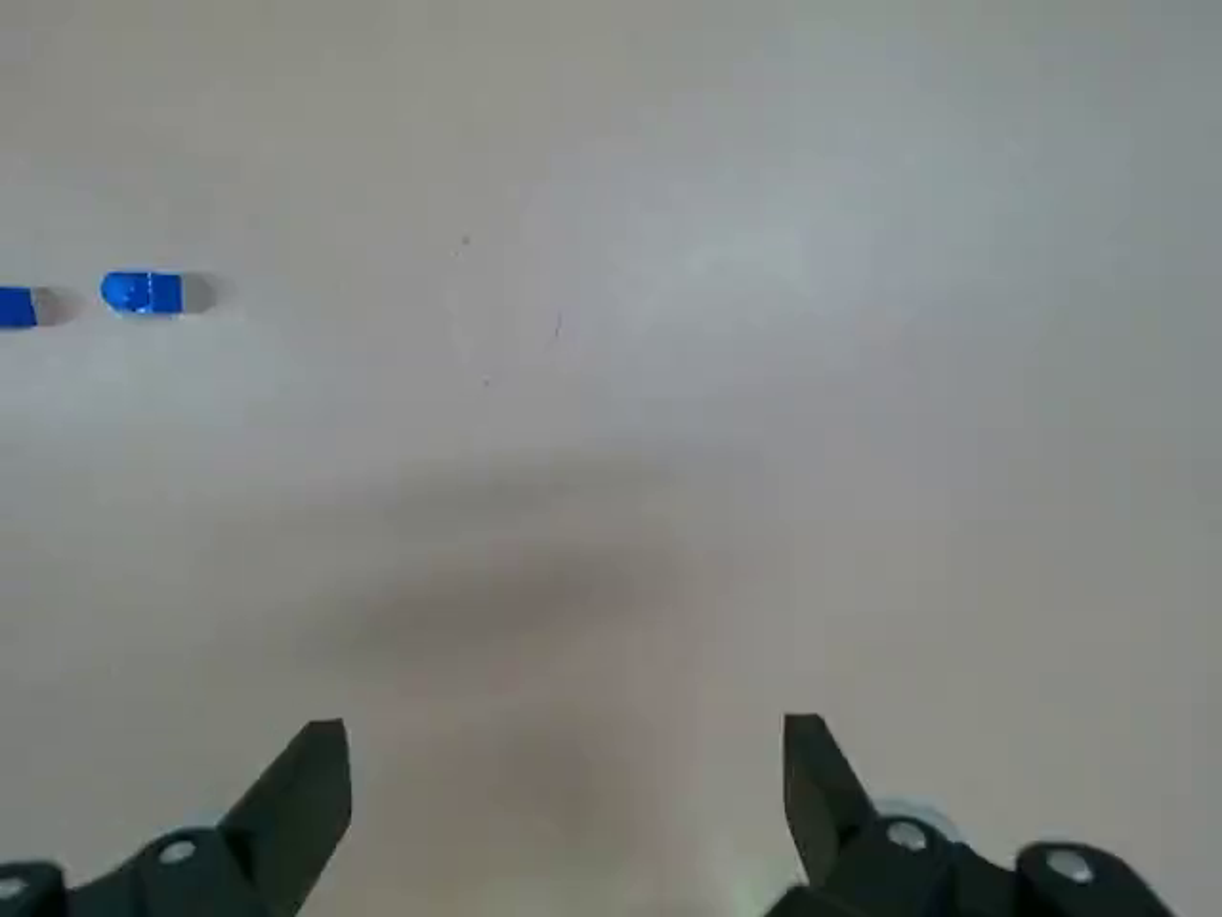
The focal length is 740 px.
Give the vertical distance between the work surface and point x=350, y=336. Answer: Its height is 0.0 cm.
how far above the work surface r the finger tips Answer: The tips are 45.4 cm up.
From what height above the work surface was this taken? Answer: It's 59.9 cm up.
